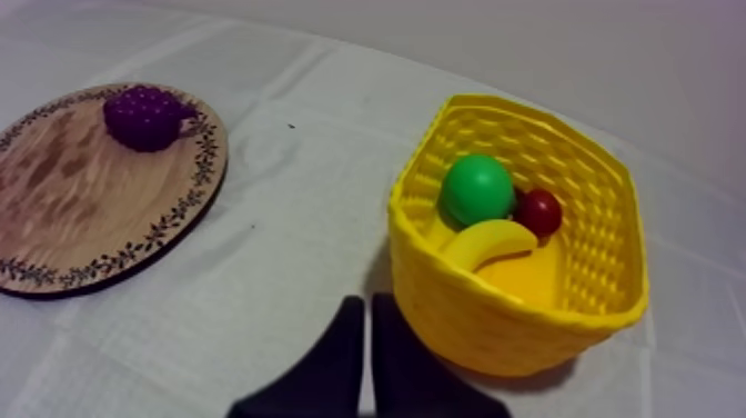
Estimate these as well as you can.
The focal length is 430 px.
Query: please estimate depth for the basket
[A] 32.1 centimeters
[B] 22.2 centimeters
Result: B
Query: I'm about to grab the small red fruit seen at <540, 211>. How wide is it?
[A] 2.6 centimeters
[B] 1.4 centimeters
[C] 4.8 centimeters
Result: C
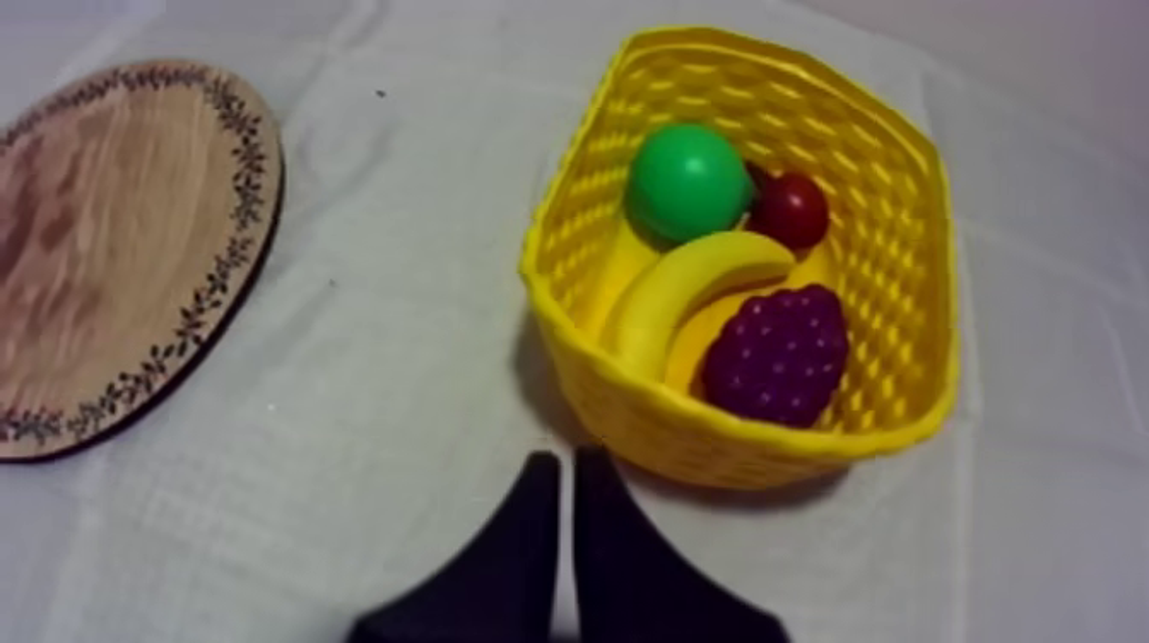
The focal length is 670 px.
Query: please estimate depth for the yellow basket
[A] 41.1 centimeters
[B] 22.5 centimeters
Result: B
